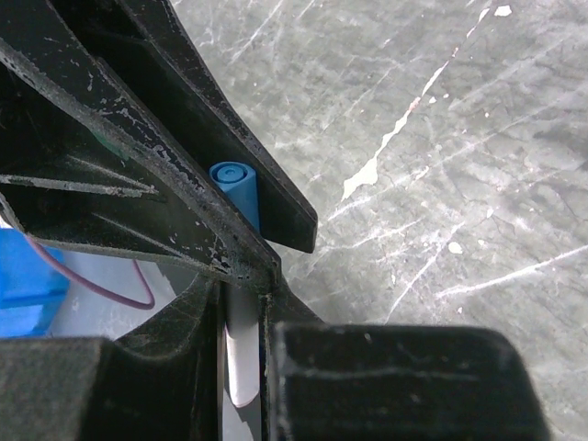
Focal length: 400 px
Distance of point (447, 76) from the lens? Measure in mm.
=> 261 mm
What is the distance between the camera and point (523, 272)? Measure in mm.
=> 231 mm
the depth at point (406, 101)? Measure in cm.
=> 27.8 cm
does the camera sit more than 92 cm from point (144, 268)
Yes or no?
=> no
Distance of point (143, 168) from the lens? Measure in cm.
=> 9.7 cm
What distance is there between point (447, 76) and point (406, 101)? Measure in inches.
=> 1.2 in
